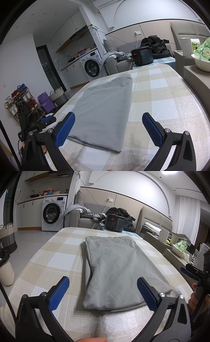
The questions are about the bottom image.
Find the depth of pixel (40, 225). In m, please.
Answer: approximately 1.625 metres
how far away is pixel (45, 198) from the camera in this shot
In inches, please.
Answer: approximately 49.4 inches
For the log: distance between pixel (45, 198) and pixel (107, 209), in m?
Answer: approximately 1.812 metres
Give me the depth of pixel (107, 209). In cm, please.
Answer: approximately 220.3 centimetres
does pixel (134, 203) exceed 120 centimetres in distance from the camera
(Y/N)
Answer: Y
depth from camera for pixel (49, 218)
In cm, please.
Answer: approximately 154.8 centimetres
